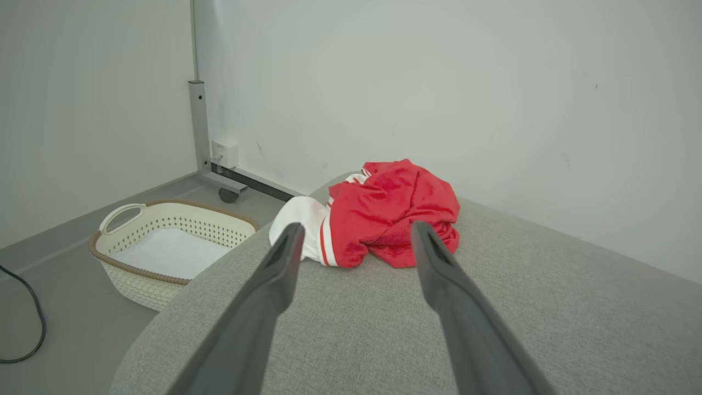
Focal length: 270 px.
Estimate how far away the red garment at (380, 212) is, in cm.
33.1
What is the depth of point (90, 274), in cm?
60.8
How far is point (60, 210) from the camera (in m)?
0.603
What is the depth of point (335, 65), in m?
0.761
